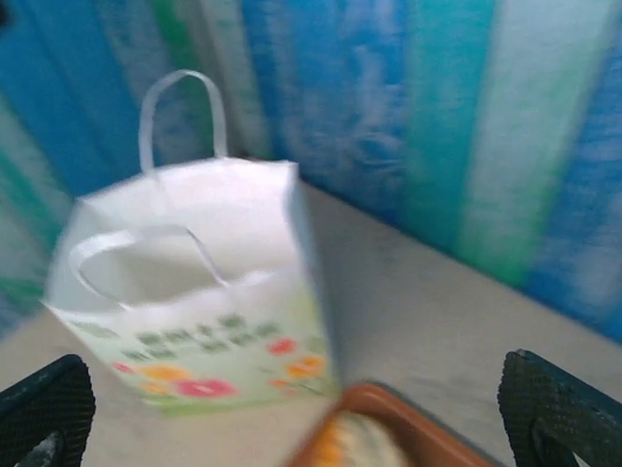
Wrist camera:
farther target (pixel x=50, y=411, pixel x=21, y=110): pixel x=21, y=110
pixel x=288, y=40 camera distance (cm): 62.9
pixel x=204, y=80 depth from viewpoint (cm): 76.5
depth offset pixel x=167, y=126 relative to pixel x=265, y=30 (cm): 11.7
pixel x=167, y=36 depth value (cm): 69.3
